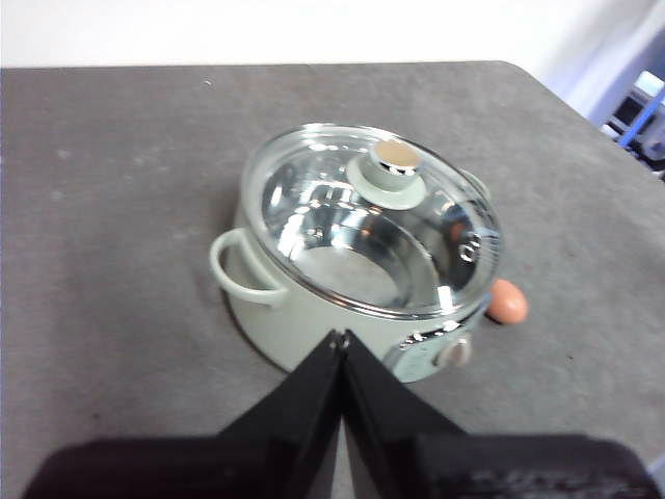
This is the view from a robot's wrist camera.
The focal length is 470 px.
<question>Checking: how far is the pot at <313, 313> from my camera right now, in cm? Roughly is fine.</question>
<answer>about 35 cm</answer>
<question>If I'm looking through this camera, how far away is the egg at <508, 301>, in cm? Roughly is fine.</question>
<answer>about 52 cm</answer>
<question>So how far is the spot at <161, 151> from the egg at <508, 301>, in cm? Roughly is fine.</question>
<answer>about 46 cm</answer>
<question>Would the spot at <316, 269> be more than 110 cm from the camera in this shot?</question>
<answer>no</answer>
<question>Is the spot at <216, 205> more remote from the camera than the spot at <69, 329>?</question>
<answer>yes</answer>
